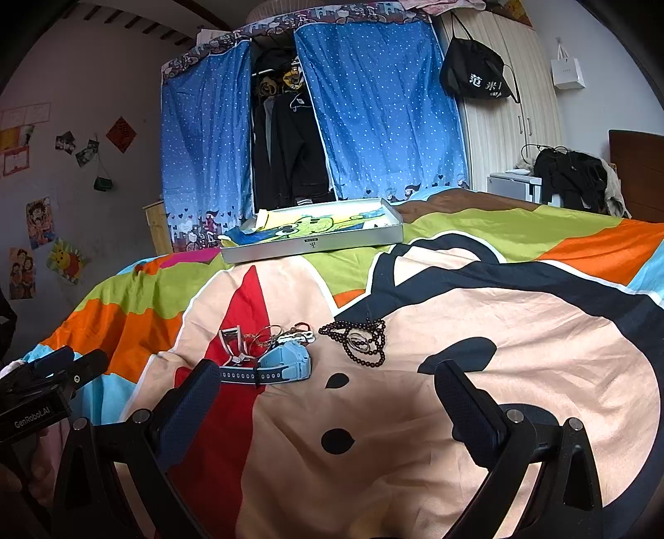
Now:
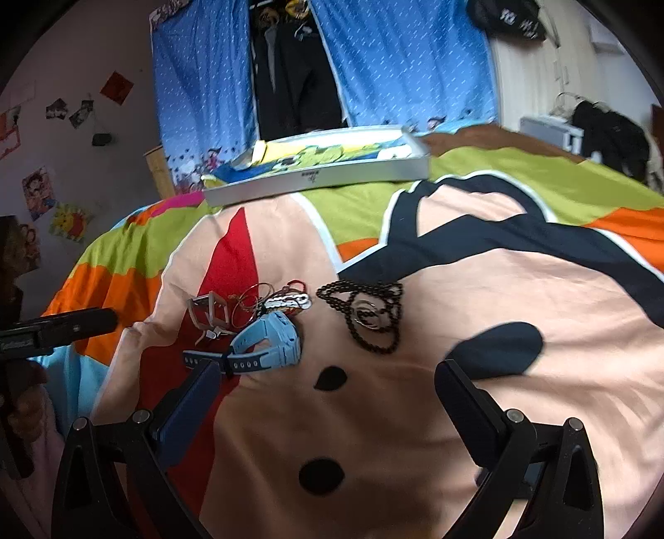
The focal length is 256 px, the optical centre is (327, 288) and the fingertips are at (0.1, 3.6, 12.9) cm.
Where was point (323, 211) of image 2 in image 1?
[322, 270]
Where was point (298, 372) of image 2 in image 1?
[310, 382]
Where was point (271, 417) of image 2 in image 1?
[294, 409]
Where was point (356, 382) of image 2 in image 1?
[356, 381]
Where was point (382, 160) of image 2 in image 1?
[366, 229]
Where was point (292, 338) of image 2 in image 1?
[305, 357]
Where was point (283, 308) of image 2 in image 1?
[293, 341]
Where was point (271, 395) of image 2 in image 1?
[291, 397]
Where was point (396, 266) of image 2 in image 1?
[379, 308]
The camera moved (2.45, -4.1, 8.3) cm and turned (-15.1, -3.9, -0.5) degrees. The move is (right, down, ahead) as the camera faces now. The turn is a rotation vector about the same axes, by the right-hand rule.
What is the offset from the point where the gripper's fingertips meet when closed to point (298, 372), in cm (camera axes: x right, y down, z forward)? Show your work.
In image 1: (310, 382)
Lens distortion: small
Corrected for the turn = (310, 382) rotated by (15.1, 3.9, 0.5) degrees = (328, 310)
Disparity in y = 310 − 372 = -62 px
Pixels from centre = 310 − 288 = 22 px
Depth = (focal length × move down − pixels from centre × move ahead) / disparity = (256 × (-4.1) − 22 × 8.3) / (-62) = (-1049.6 − 182.6) / (-62) = -1232.2 / (-62) = 19.9 cm
Right of the camera ≈ -2.4 cm
Down from the camera ≈ 6.8 cm
Offset = (right, down, depth) − fingertips = (-2.4, 6.8, 19.9) − (0.1, 3.6, 12.9) = (-2.5, 3.2, 7.0) cm
Between the fingers? no
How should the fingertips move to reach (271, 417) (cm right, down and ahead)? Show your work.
In image 1: (294, 409)
Lens distortion: significant, but it mostly cancels in the depth
Corrected for the turn = (294, 409) rotated by (15.1, 3.9, 0.5) degrees = (313, 333)
Disparity in y = 333 − 417 = -84 px
Pixels from centre = 333 − 288 = 45 px
Depth = (focal length × move down − pixels from centre × move ahead) / disparity = (256 × (-4.1) − 45 × 8.3) / (-84) = (-1049.6 − 373.5) / (-84) = -1423.1 / (-84) = 16.9 cm
Right of the camera ≈ -4.2 cm
Down from the camera ≈ 9.6 cm
Offset = (right, down, depth) − fingertips = (-4.2, 9.6, 16.9) − (0.1, 3.6, 12.9) = (-4.3, 6.0, 4.0) cm
Between the fingers? no
